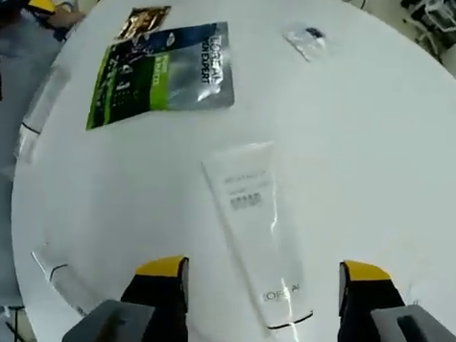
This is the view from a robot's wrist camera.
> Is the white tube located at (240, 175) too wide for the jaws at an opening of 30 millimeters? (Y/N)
Y
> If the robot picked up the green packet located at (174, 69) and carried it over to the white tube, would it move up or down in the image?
down
